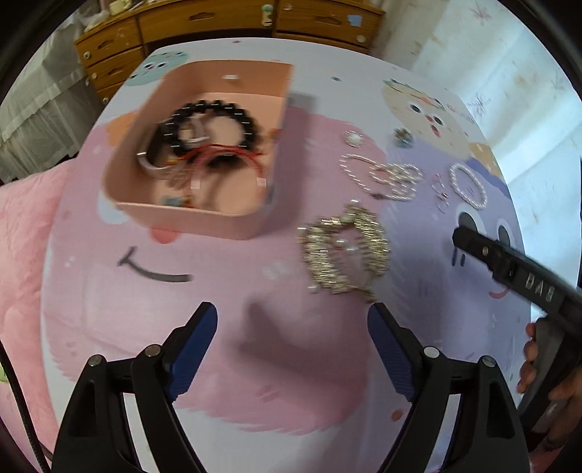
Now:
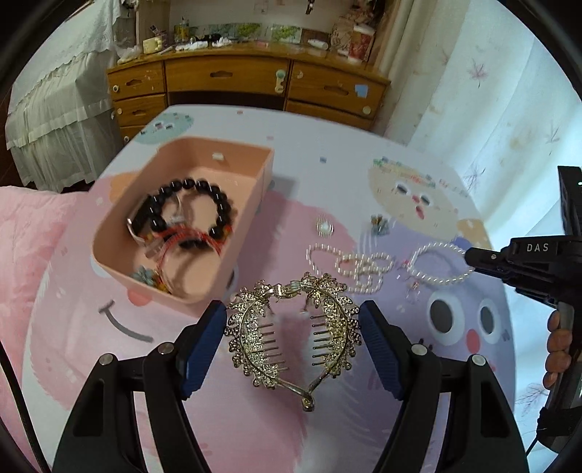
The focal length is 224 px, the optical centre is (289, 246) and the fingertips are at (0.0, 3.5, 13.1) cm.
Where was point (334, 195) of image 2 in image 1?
[356, 110]
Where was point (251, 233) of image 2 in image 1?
[281, 146]
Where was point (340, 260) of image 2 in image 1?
[374, 168]
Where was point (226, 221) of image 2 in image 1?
[254, 135]
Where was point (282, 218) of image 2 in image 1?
[309, 131]
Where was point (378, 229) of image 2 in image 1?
[403, 142]
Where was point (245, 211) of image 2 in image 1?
[274, 124]
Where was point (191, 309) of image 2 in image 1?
[236, 227]
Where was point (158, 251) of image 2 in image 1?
[181, 177]
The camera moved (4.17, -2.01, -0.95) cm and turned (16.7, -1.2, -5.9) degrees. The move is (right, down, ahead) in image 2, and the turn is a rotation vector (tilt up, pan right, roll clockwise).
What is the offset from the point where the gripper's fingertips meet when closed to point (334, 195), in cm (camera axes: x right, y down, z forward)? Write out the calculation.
In image 1: (356, 110)
Lens distortion: too large to triangulate
Depth by eye ≈ 26.7 cm
Right of the camera ≈ 5.6 cm
Down from the camera ≈ -6.2 cm
From the fingertips = (right, down, depth) - fingertips = (5.6, -6.2, 26.7) - (0.0, 3.5, 13.1) = (5.6, -9.7, 13.6) cm
Between the fingers? no
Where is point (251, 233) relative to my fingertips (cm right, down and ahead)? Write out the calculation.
In image 1: (281, 146)
Lens distortion: small
Corrected for the turn = (281, 146) rotated by (-16.7, 1.2, 5.9) degrees = (292, 217)
Disparity in x = 292 - 251 = 41 px
Pixels from centre = 292 - 289 = 3 px
Depth = (focal length * move right - pixels from centre * move ahead) / disparity = (224 * 4.17 - 3 * (-0.95)) / 41 = (934.08 - (-2.85)) / 41 = 936.93 / 41 = 22.9 cm
Right of the camera = (x - centre x) * depth / focal length = (251 - 289) * 22.9 / 224 = -3.9 cm
Down from the camera = (y - centre y) * depth / focal length = (233 - 246) * 22.9 / 224 = -1.3 cm
From the fingertips = (right, down, depth) - fingertips = (-3.9, -1.3, 22.9) - (0.0, 3.5, 13.1) = (-3.9, -4.8, 9.8) cm
Between the fingers? no
